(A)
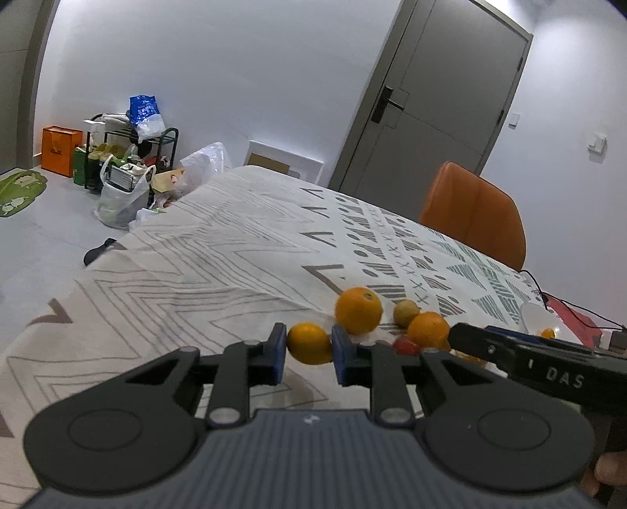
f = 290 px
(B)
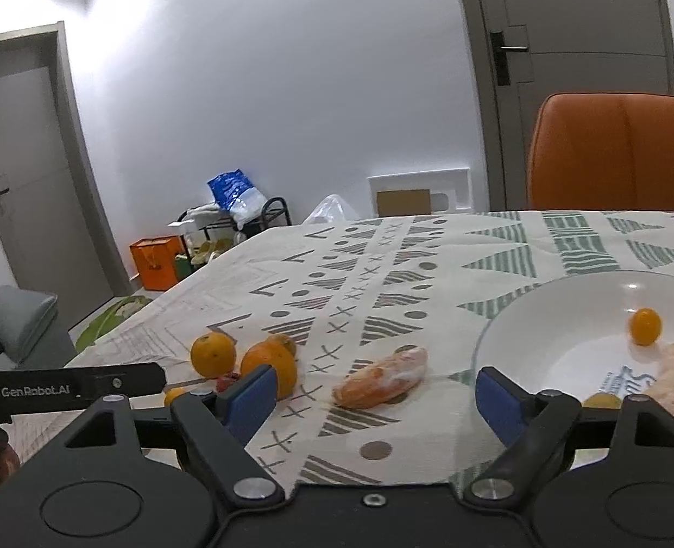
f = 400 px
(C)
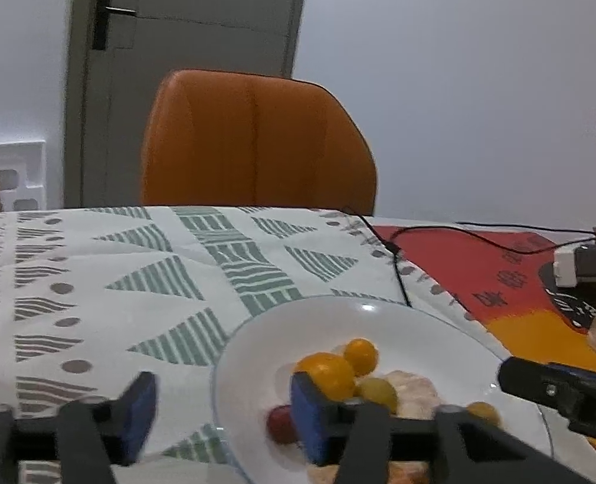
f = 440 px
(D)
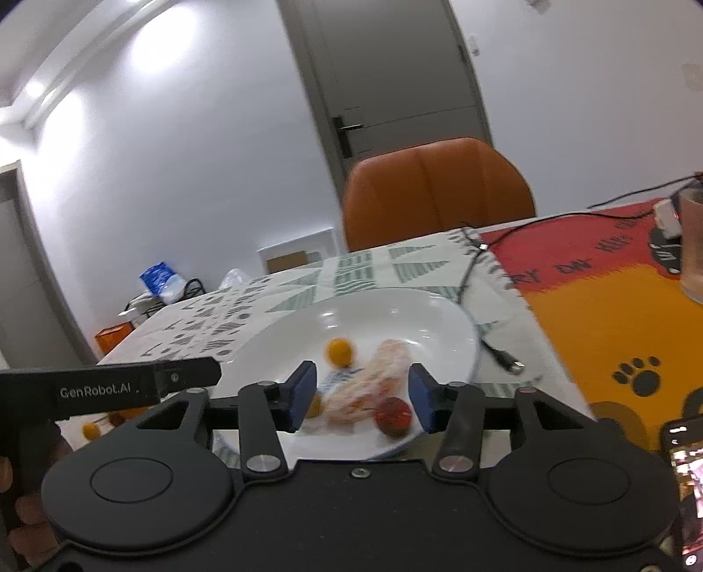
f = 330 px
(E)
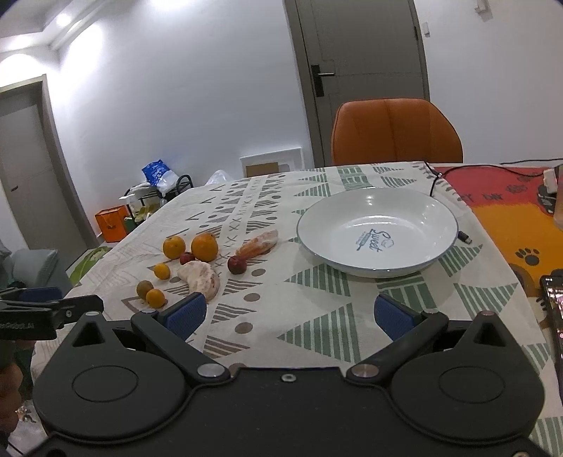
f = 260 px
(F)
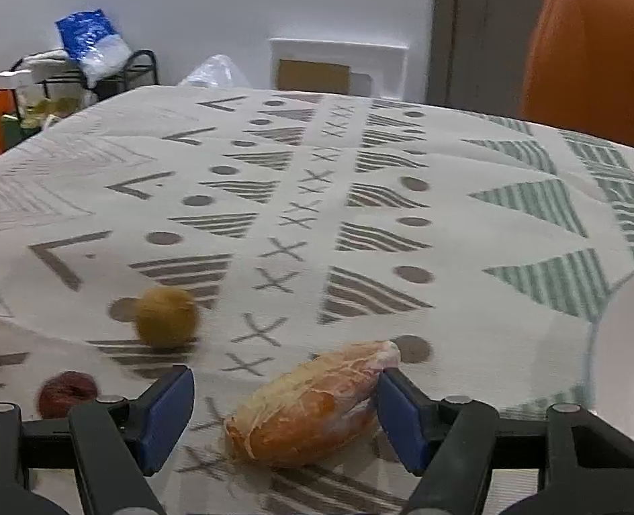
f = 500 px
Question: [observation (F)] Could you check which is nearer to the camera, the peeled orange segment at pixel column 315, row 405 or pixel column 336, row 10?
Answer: peeled orange segment at pixel column 315, row 405

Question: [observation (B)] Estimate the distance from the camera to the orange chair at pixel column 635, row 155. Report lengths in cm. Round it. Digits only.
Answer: 61

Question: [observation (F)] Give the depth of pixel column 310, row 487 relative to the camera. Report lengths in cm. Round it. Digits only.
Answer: 15

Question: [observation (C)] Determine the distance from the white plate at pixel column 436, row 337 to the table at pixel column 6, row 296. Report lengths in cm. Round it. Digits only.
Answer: 33

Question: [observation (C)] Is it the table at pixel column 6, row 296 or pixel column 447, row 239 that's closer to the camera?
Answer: table at pixel column 6, row 296

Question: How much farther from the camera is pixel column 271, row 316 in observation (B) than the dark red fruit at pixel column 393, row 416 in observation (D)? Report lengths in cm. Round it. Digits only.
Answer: 20

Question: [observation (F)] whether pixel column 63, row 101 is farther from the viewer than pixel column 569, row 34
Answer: Yep

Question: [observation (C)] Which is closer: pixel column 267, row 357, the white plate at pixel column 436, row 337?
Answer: pixel column 267, row 357

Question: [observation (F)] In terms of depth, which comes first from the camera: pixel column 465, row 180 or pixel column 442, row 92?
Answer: pixel column 465, row 180

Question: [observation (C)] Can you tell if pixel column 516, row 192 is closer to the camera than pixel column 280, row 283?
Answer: Nope

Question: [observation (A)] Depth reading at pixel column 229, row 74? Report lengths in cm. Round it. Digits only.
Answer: 140

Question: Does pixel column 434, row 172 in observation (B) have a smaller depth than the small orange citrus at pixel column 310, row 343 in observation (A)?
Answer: Nope

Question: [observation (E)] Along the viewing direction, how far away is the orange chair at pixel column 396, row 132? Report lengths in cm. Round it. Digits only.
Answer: 83

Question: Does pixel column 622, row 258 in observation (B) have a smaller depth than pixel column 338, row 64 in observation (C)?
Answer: Yep

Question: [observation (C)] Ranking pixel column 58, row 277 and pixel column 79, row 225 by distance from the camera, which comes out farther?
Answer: pixel column 79, row 225

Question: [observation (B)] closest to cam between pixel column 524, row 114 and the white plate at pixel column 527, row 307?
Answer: white plate at pixel column 527, row 307

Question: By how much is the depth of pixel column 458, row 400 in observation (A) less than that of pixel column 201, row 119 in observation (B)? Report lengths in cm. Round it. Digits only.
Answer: 199

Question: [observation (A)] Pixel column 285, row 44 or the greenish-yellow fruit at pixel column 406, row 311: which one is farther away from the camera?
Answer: pixel column 285, row 44

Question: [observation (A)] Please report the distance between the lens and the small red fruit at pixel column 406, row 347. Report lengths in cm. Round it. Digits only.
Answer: 21

